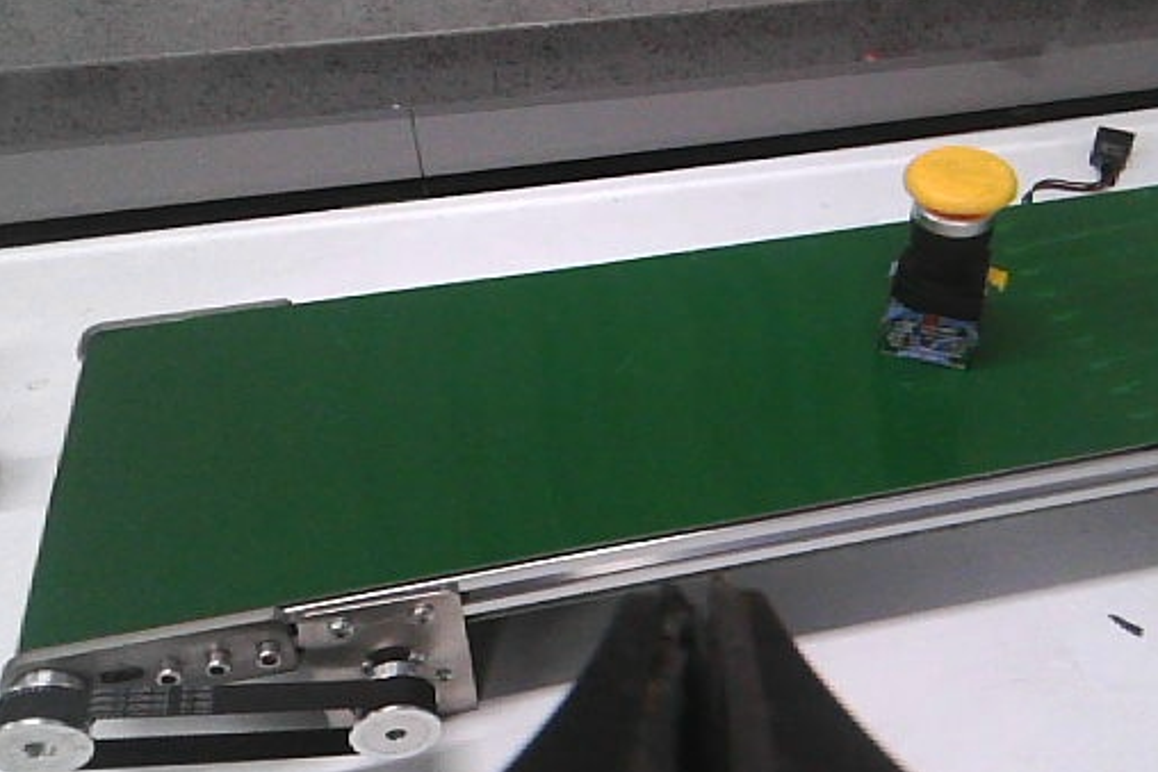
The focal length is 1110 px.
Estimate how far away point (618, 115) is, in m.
0.625
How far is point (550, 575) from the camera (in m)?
0.356
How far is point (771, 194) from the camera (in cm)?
62.7
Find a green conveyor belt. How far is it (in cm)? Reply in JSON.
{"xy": [265, 458], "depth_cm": 38.6}
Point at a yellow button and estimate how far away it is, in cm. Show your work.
Pixel: (958, 181)
Opposite edges: (906, 182), (1015, 182)
Apparent size = 1015 - 906 = 109 px
Actual size ~ 3.6 cm
Distance = focal length * actual size / apparent size = 1110 * 3.6 / 109 = 36.7 cm
